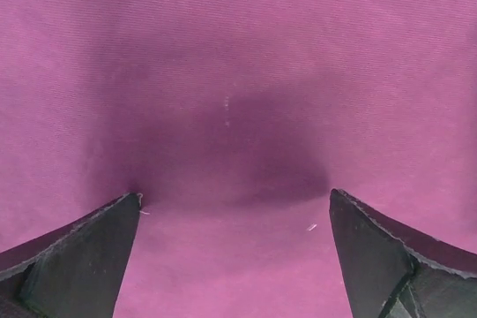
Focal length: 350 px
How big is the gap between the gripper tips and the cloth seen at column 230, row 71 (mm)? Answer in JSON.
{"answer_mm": 54}

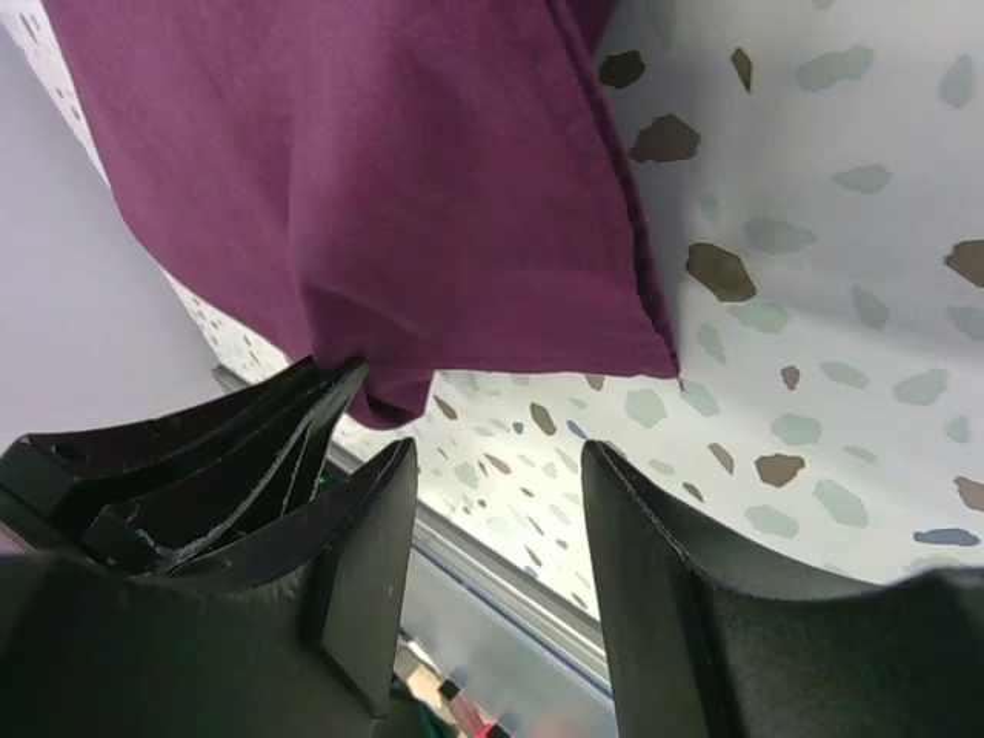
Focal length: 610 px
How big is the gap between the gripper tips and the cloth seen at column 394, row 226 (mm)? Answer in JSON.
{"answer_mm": 73}

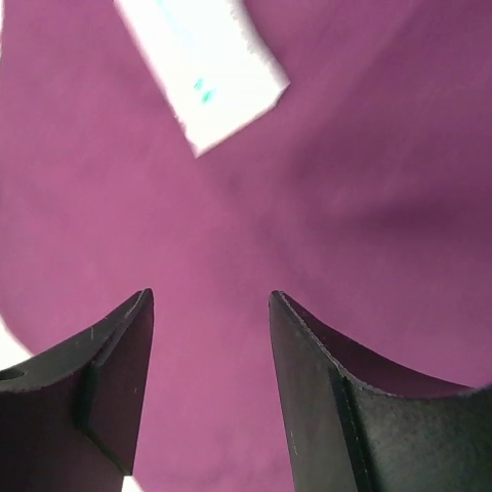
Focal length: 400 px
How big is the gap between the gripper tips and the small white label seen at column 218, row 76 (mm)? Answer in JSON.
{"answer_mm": 96}

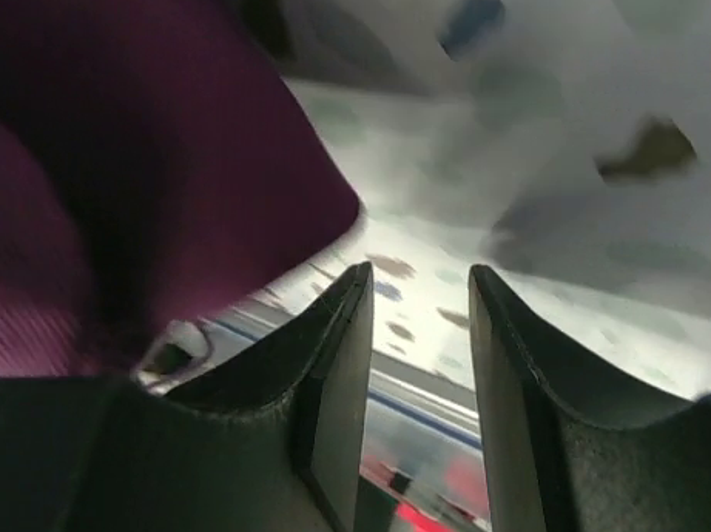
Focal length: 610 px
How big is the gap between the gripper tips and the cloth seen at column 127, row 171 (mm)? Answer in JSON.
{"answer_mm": 73}

